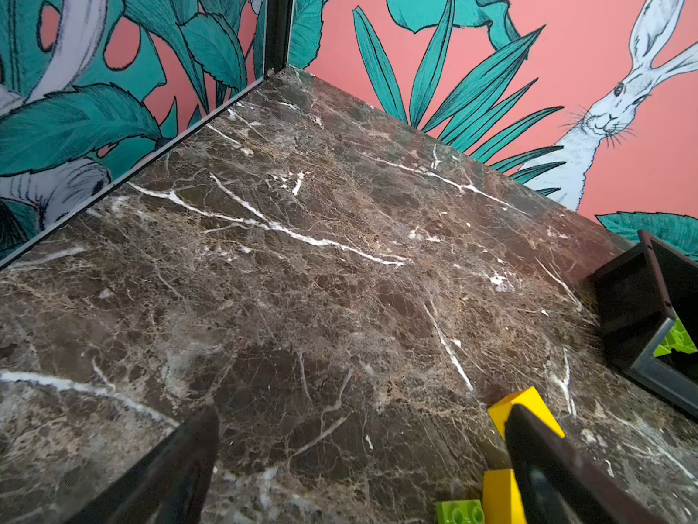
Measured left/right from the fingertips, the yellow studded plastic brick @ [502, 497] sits 10.1cm to the right.
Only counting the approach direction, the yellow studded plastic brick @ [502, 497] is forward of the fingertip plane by 4.8cm.
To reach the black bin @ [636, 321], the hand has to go right.
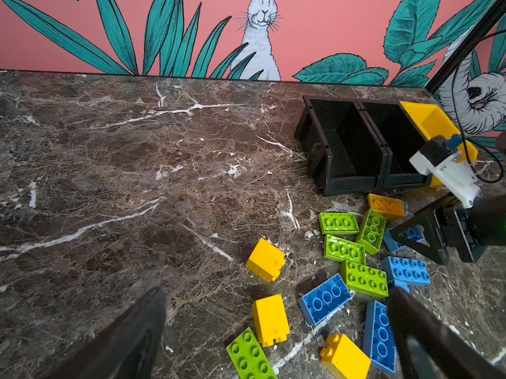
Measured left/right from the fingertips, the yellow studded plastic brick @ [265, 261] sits 0.8cm to the left.
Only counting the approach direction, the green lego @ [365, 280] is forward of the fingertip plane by 15.8cm.
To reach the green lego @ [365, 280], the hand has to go right.
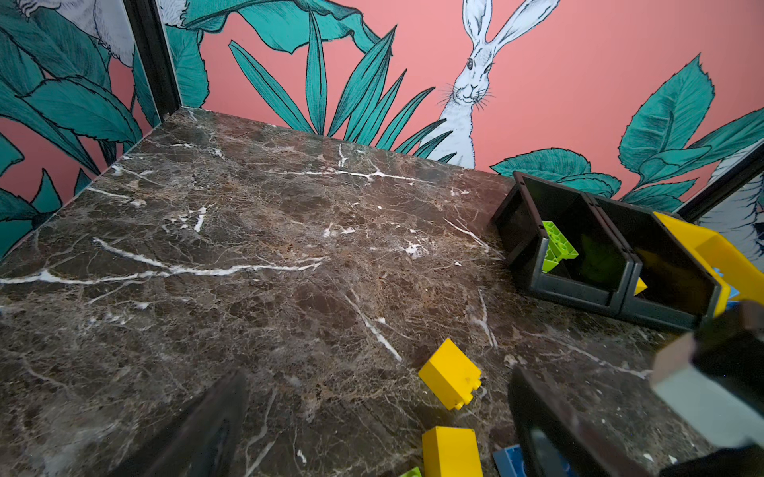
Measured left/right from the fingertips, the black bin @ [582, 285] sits 25.7cm to the right.
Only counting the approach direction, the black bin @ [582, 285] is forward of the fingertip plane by 19.9cm.
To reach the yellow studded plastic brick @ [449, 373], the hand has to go right.
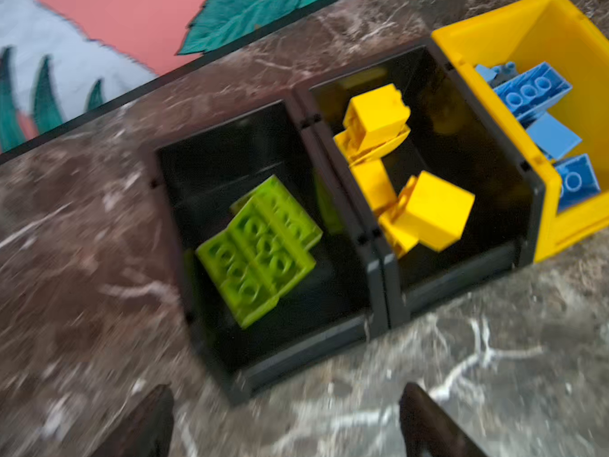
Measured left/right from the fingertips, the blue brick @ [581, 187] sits 24.3cm to the right.
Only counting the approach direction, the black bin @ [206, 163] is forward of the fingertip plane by 18.5cm.
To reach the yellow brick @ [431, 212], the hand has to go right.
